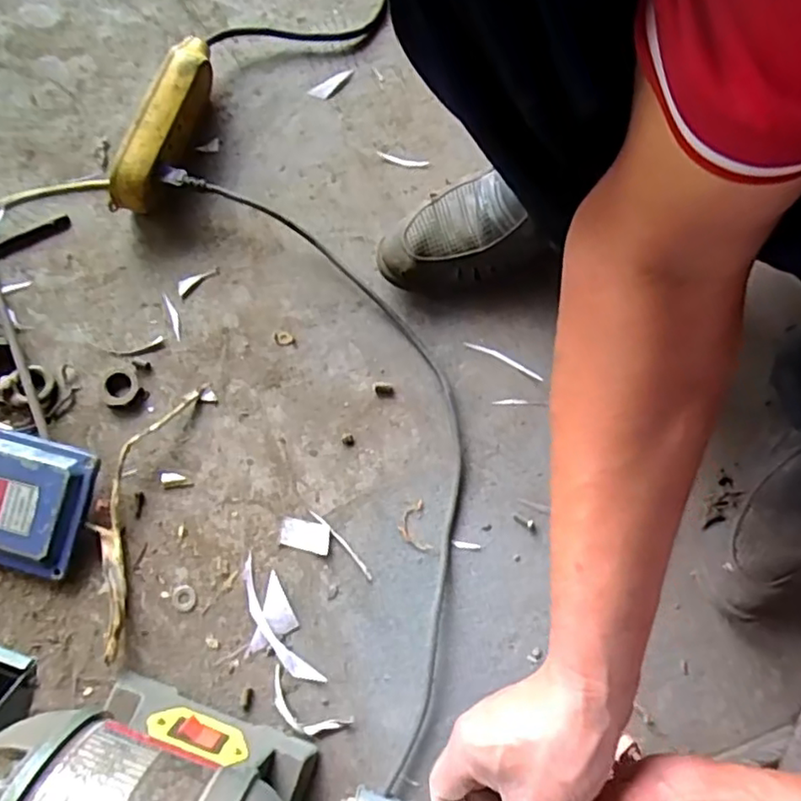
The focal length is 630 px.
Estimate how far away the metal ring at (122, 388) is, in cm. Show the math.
Endpoints: (121, 367), (121, 410)
Actual size ~ 3.9 cm
Size in pixels = 410 - 367 = 43 px
Depth = focal length * actual size / size in pixels = 630 * 3.9 / 43 = 57.1 cm
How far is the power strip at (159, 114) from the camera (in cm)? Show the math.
Endpoints: (206, 43), (121, 209)
Actual size ~ 18.8 cm
Size in pixels = sqrt((206 - 121)**2 + (209 - 43)**2) = 186 px
Depth = focal length * actual size / size in pixels = 630 * 18.8 / 186 = 63.7 cm
